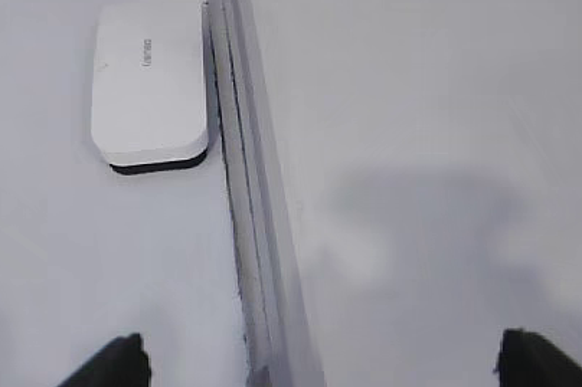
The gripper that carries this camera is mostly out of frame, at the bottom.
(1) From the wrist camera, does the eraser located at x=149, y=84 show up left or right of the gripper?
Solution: left
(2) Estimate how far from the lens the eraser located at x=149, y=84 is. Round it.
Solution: about 39 cm
